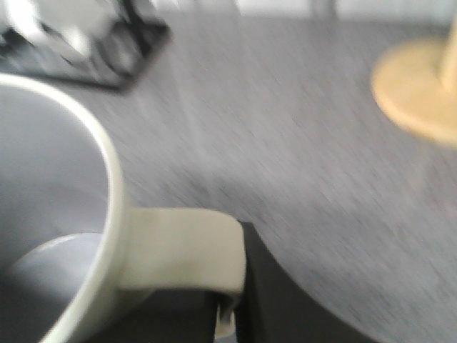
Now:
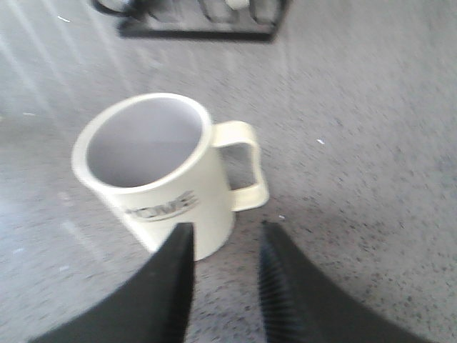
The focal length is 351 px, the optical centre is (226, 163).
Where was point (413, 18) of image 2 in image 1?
[271, 80]
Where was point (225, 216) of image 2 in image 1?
out of view
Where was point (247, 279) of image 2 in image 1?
out of view
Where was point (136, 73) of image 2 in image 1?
out of view
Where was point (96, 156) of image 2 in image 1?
out of view
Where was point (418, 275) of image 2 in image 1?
out of view
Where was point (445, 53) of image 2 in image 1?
[284, 125]
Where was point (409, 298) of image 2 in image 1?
out of view
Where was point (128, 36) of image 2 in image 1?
out of view
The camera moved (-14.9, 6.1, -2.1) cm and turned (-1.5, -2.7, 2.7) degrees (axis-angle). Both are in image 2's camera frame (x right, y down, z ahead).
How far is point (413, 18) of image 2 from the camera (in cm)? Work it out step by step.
Match in image 1: (271, 80)
Lens distortion: small
Corrected for the turn = (271, 80) rotated by (1.5, 2.7, -2.7) degrees = (284, 67)
Disparity in x = 284 − 413 = -129 px
Pixels from centre = 284 − 226 = 58 px
Depth = (focal length × move right − pixels from centre × move ahead) ÷ disparity = (351 × (-14.9) − 58 × (-2.1)) ÷ (-129) = (-5229.9 − (-121.8)) ÷ (-129) = -5108.1 ÷ (-129) = 39.6 cm
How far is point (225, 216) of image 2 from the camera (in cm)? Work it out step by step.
Match in image 1: out of view, so can't triangulate
Estimated depth ≈ 25.4 cm
